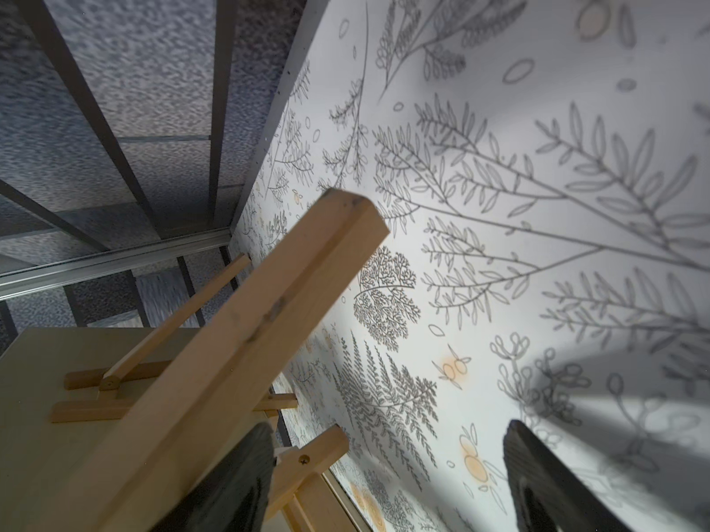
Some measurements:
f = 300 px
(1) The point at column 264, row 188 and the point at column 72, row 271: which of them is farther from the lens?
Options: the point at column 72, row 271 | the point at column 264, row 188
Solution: the point at column 72, row 271
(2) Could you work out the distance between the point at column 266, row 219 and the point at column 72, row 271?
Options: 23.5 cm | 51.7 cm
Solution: 51.7 cm
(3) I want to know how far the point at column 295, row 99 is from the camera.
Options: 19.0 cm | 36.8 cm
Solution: 19.0 cm
